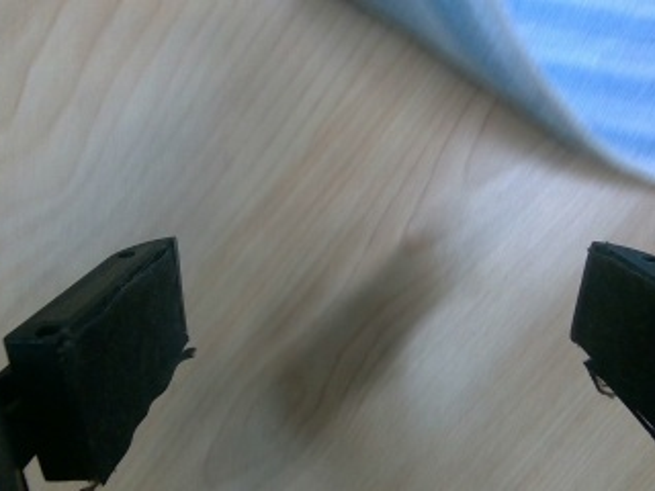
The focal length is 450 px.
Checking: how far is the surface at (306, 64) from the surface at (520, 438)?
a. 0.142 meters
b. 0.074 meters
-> a
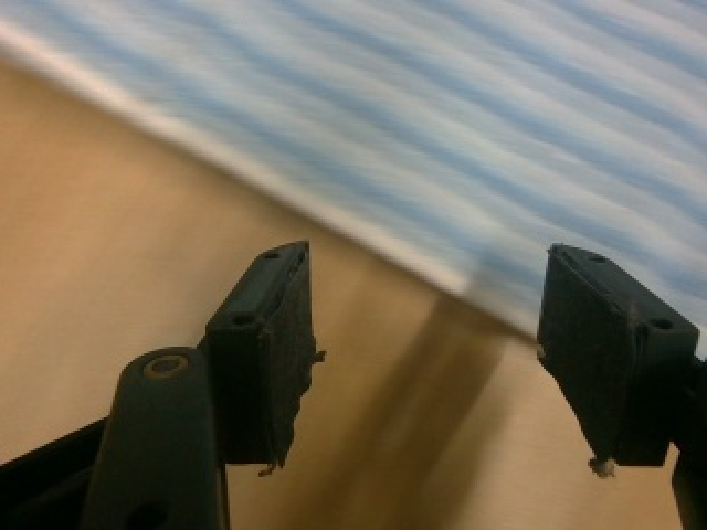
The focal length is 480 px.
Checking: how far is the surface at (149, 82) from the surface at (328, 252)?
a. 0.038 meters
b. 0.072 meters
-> b
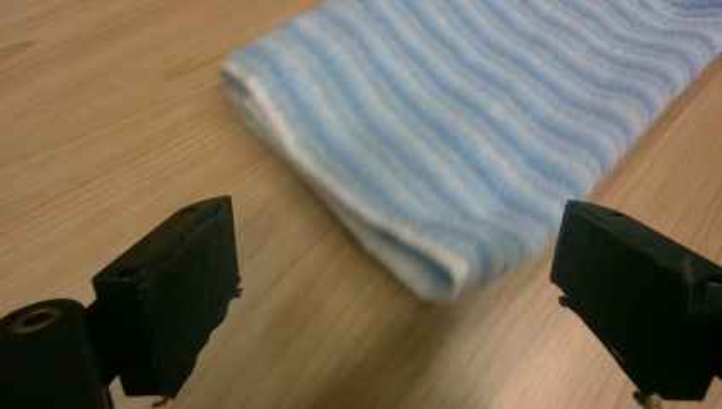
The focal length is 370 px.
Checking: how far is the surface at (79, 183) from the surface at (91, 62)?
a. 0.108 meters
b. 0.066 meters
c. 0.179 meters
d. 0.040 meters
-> b
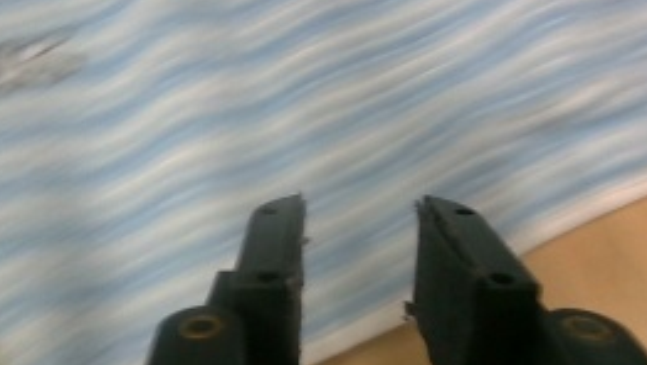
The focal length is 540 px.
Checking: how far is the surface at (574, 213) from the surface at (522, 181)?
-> 0.019 meters
